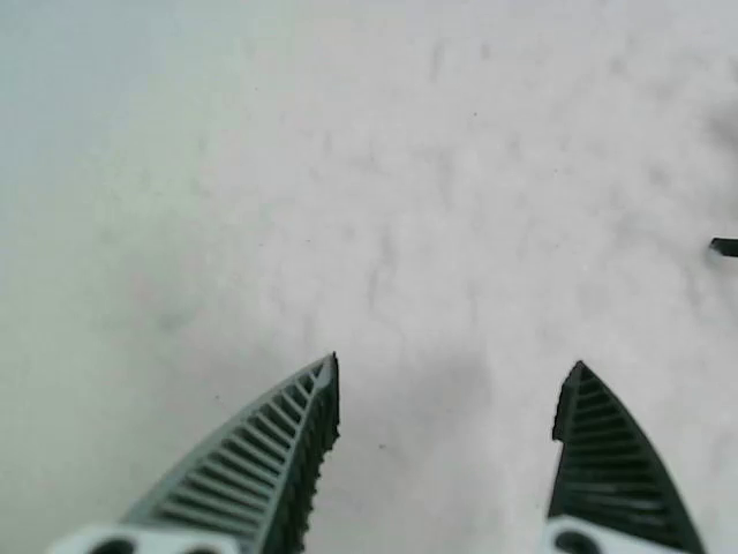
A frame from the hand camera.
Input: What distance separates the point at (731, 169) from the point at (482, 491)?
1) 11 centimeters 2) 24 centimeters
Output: 1
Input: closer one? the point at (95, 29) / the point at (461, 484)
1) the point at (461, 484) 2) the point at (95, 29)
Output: 1
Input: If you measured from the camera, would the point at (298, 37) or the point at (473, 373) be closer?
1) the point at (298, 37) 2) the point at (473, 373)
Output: 2
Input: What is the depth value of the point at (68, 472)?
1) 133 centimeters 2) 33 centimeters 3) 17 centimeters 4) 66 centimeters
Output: 3
